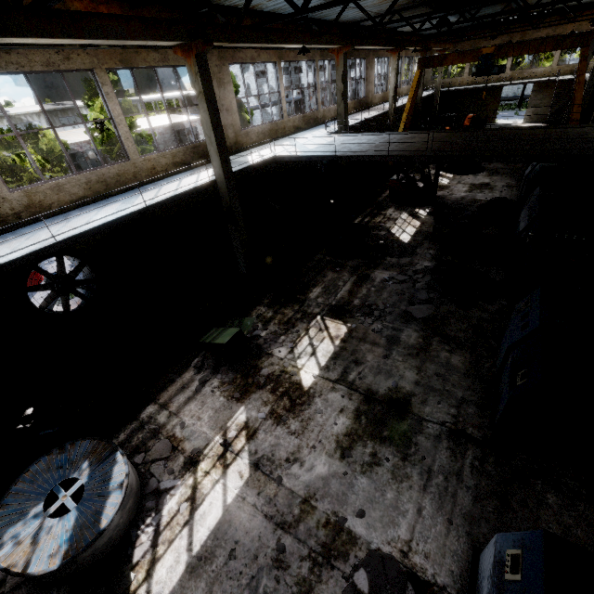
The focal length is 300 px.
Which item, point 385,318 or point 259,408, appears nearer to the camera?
point 259,408

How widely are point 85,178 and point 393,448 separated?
11.8 meters

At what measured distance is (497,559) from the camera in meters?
3.94

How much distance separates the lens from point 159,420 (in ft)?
24.7

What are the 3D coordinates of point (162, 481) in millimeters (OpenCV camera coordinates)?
(-2852, 3918, 6316)

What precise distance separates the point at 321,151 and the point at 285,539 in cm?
1228

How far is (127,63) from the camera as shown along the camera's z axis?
9844 millimetres

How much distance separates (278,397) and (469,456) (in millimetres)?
4341

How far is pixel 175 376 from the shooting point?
28.5 ft

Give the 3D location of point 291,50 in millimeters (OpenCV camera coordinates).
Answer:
(-280, -13495, 16266)

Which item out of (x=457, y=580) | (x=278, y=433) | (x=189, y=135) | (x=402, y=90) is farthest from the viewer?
(x=189, y=135)

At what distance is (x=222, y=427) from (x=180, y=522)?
1.94 m

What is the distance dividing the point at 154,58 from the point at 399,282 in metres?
11.9

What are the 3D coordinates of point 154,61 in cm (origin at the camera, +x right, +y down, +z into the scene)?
(-505, -834, 1052)

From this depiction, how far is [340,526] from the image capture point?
5324 millimetres

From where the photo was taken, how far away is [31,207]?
8633mm

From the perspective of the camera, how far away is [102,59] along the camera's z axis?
925 centimetres

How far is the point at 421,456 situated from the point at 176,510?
198 inches

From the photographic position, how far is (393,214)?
54.4ft

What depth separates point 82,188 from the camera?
9578 millimetres

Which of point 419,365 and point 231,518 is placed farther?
point 419,365

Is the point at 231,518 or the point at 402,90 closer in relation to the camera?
the point at 231,518

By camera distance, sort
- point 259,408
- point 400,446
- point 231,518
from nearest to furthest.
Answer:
point 231,518 → point 400,446 → point 259,408
